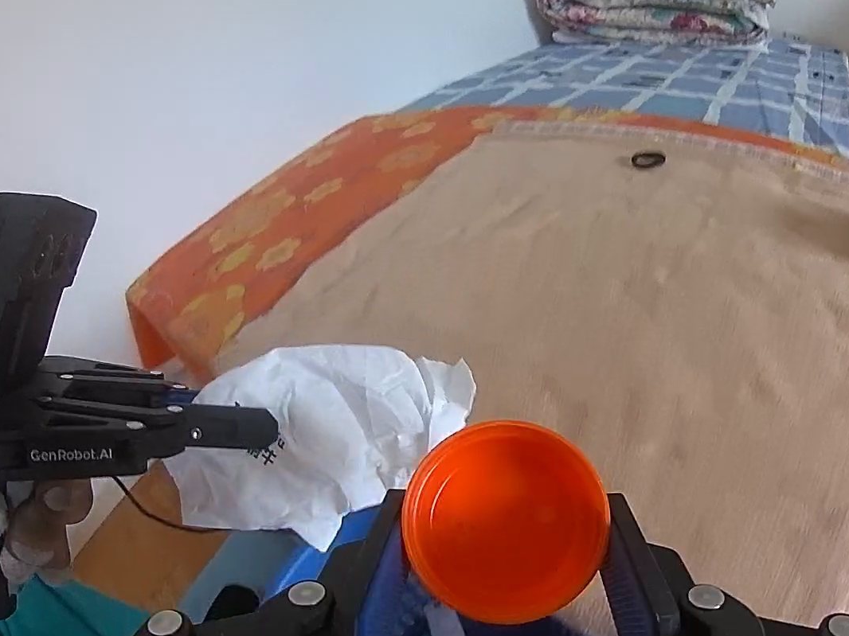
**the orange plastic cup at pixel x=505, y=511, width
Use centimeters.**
4.6 centimeters

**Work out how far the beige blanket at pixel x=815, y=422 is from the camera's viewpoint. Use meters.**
0.253 meters

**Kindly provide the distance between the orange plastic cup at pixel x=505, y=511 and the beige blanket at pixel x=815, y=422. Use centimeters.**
23.7 centimeters

